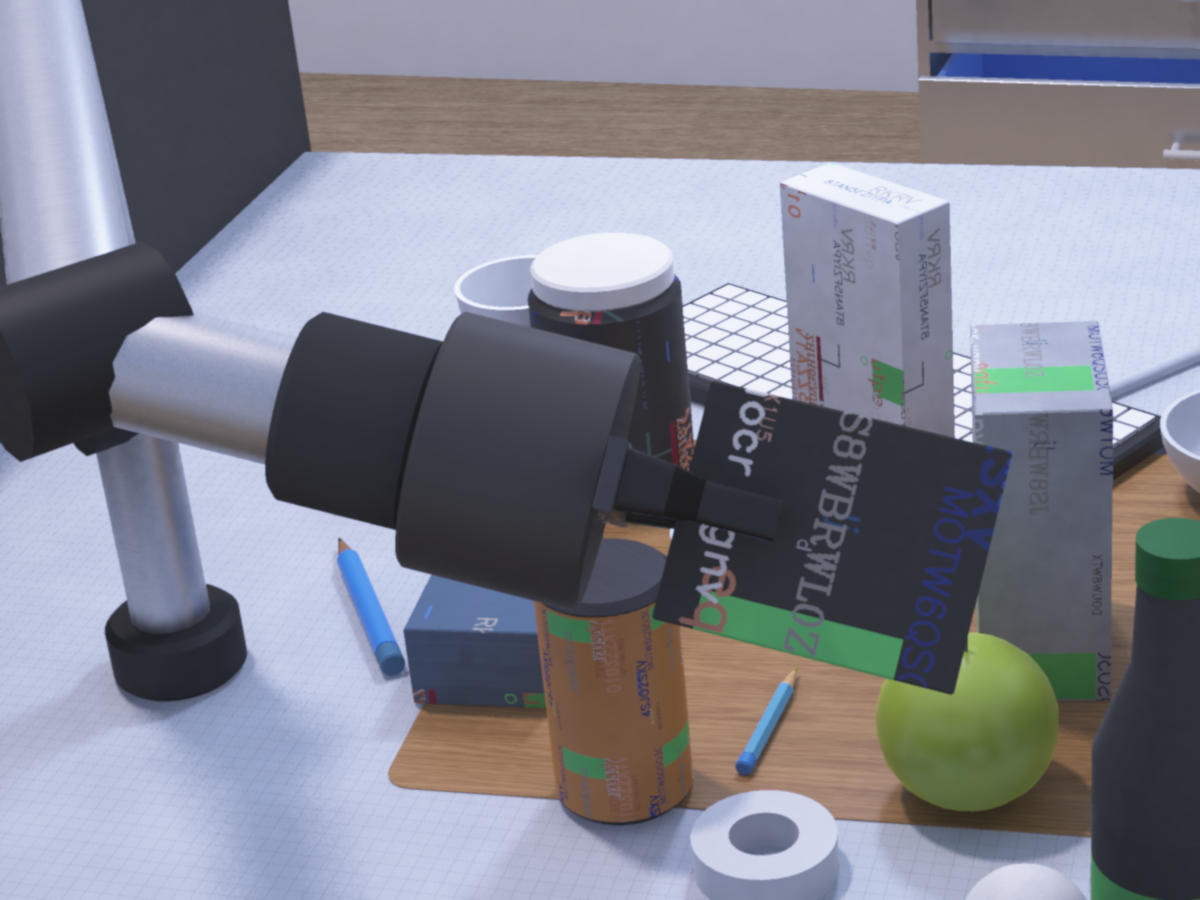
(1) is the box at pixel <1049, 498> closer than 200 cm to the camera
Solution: yes
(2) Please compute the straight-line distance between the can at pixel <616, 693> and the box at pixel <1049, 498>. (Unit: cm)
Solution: 22.6
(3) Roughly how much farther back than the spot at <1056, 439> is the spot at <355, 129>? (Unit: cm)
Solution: 278.4
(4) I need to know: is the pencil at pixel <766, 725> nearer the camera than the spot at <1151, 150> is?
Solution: yes
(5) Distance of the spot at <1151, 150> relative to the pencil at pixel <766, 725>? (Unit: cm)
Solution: 182.7
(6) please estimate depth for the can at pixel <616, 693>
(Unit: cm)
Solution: 108.3
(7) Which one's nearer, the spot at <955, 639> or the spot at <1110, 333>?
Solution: spot at <955, 639>
